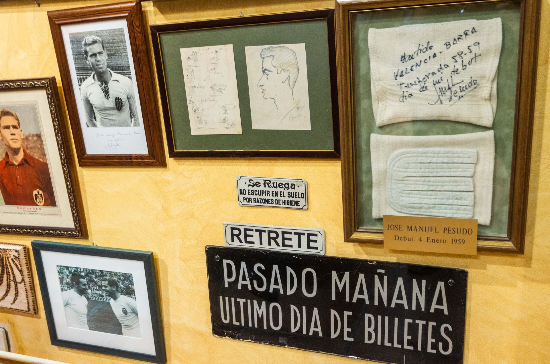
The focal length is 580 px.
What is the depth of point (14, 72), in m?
1.17
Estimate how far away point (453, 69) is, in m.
0.94
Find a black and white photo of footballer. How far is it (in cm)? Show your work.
Pixel: (105, 78)
Endpoints: (93, 31), (118, 127)
Size in the image = √((118 − 93)² + (127 − 31)²) = 99 px
Real size ≈ 18.9 cm
Distance = focal length × real size / size in the image = 580 × 18.9 / 99 = 110.7 cm
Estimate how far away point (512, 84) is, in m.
0.93
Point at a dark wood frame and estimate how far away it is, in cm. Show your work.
Pixel: (237, 23)
Endpoints: (157, 75), (337, 89)
Size in the image = √((337 − 157)² + (89 − 75)²) = 181 px
Real size ≈ 32.3 cm
Distance = focal length × real size / size in the image = 580 × 32.3 / 181 = 103.5 cm
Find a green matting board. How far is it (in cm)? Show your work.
Pixel: (239, 42)
Endpoints: (166, 82), (329, 90)
Size in the image = √((329 − 166)² + (90 − 82)²) = 163 px
Real size ≈ 29.3 cm
Distance = focal length × real size / size in the image = 580 × 29.3 / 163 = 104.3 cm
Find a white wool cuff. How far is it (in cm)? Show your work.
Pixel: (435, 71)
Endpoints: (371, 80), (497, 64)
Size in the image = √((497 − 371)² + (80 − 64)²) = 127 px
Real size ≈ 20.9 cm
Distance = focal length × real size / size in the image = 580 × 20.9 / 127 = 95.4 cm
